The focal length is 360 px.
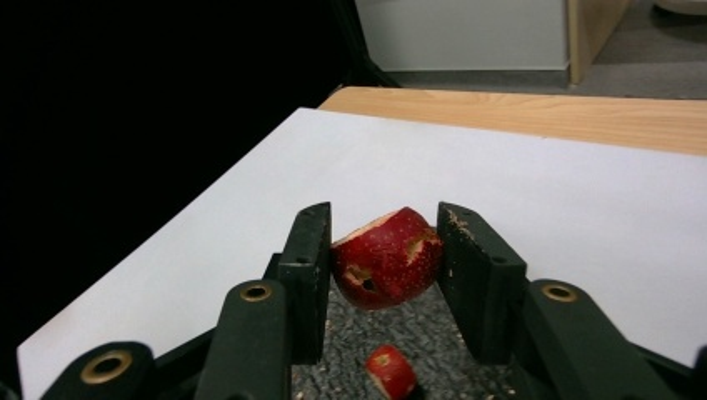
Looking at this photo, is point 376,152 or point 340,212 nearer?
point 340,212

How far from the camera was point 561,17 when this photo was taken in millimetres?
1141

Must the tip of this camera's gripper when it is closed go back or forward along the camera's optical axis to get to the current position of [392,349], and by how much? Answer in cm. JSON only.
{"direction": "forward", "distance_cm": 10.5}

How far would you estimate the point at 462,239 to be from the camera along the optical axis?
0.084m

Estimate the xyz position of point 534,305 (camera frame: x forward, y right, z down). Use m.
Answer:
(0.063, 0.032, 0.018)

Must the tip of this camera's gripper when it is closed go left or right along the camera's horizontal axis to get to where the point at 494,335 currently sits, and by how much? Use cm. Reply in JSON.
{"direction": "right", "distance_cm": 2.0}

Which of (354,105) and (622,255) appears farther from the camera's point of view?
(354,105)

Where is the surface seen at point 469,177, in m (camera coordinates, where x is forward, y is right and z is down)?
(0.342, 0.110, -0.021)

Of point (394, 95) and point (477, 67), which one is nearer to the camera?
point (394, 95)

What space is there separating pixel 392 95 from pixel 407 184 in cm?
20.4

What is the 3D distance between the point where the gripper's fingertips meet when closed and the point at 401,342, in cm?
16.3

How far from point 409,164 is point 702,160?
23.2 cm

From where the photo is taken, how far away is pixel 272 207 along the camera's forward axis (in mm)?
443

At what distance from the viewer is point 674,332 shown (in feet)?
0.646

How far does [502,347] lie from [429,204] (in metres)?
0.269

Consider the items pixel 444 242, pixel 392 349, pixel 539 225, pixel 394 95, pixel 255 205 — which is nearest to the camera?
pixel 444 242

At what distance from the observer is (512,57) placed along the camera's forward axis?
50.81 inches

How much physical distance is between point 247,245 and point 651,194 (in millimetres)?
369

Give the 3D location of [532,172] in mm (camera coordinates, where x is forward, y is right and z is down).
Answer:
(314, 156, -24)

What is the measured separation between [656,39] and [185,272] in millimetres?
1546

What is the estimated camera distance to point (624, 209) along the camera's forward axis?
0.257 meters

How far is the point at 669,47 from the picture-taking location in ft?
3.716

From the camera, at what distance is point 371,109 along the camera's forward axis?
52.2 centimetres

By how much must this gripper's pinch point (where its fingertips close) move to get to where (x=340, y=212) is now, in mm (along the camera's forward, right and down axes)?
(271, -21, 7)

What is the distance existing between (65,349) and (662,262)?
576 mm

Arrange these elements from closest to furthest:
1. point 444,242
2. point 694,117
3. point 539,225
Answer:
point 444,242
point 539,225
point 694,117

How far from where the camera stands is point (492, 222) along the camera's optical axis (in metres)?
0.295
